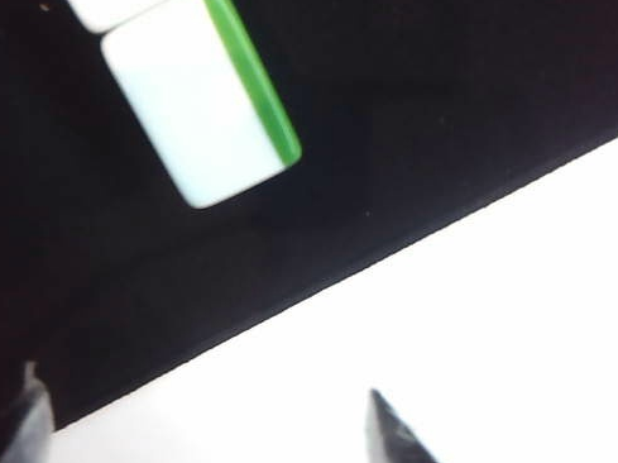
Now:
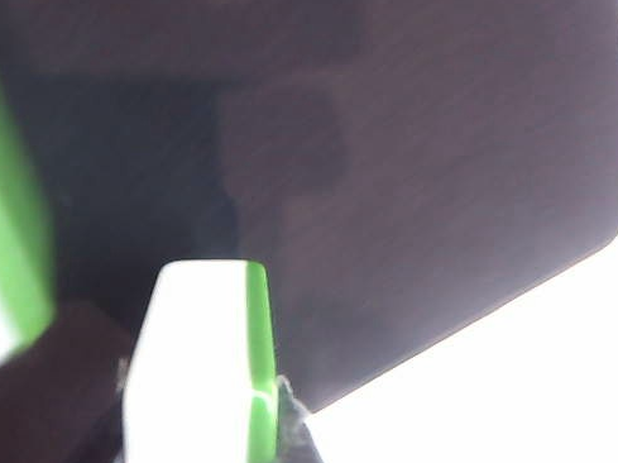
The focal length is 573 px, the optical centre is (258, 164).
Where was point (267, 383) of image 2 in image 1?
moved
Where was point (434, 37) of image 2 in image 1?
out of view
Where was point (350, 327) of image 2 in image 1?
[521, 102]
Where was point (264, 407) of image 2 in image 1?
moved
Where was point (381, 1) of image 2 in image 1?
out of view
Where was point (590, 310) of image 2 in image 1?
out of view
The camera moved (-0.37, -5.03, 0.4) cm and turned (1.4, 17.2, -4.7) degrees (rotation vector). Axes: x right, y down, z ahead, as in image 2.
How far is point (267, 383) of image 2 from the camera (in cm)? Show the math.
In image 1: it moved, so can't triangulate
Depth by eye ~ 8.2 cm
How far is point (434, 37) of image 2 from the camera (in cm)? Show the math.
In image 1: out of view, so can't triangulate
Depth by eye ~ 13.4 cm
